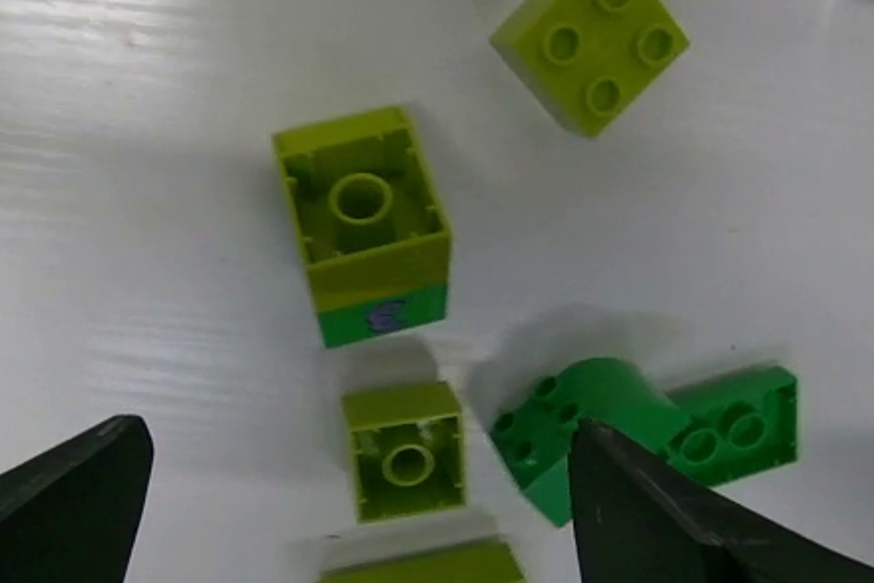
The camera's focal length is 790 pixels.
Would the green block seen at 594,36 be cut away before the middle if you cropped the photo bit by bit from its left side? No
Which way should I push the green block seen at 594,36 to get it closer to the lime brick seen at 403,428: right or left, from the camera's view? Left
Plotting raw top-origin pixel (x, y) centers on a standard y-up chart, which point sits nearer the chart's top, the lime brick seen at 403,428 or the green block seen at 594,36? The lime brick
